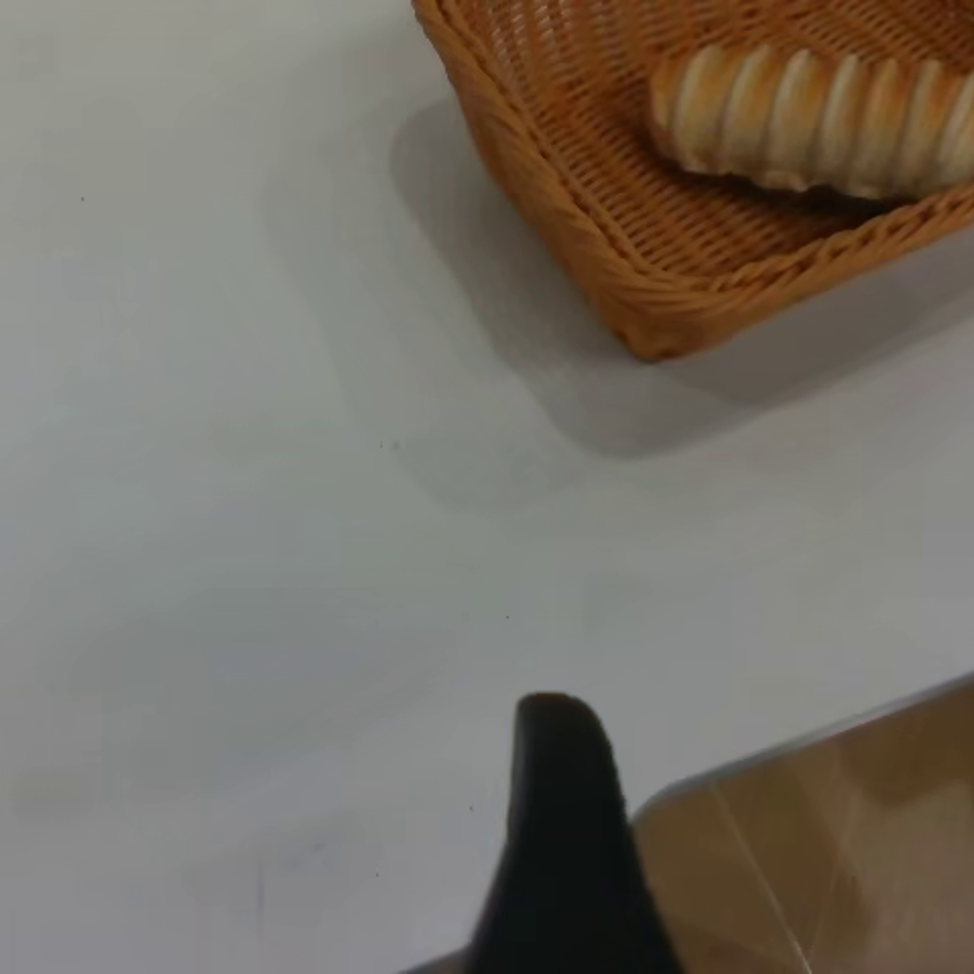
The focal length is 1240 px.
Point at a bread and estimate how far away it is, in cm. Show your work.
Position in the image: (820, 120)
Opposite edges: (815, 187), (826, 59)
Span in pixels = √((826 − 815)² + (187 − 59)²) = 128 px
True span ≈ 4.8 cm
Distance = focal length × true span ÷ span in pixels = 1240 × 4.8 ÷ 128 = 46.5 cm
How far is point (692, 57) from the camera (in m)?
0.509
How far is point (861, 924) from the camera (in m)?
1.331
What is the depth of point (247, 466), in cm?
48.9
